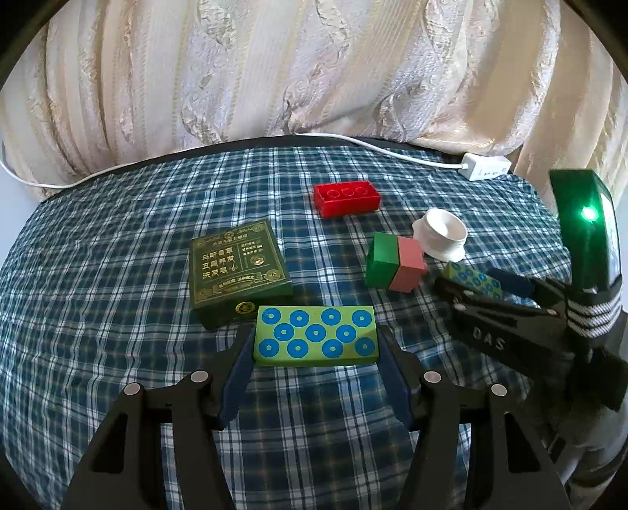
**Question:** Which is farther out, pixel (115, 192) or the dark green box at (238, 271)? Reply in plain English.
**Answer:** As for pixel (115, 192) and the dark green box at (238, 271), the farther away is pixel (115, 192).

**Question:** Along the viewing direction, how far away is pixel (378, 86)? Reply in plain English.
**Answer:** From the viewpoint of this photo, pixel (378, 86) is 28 cm away.

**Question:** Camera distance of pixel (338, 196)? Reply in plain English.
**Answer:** Seen from the camera, pixel (338, 196) lies at a depth of 23 cm.

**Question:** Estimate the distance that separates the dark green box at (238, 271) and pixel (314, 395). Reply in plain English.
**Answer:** Straight-line distance, the dark green box at (238, 271) to pixel (314, 395): 9 cm.

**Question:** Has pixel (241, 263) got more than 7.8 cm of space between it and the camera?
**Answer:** Yep

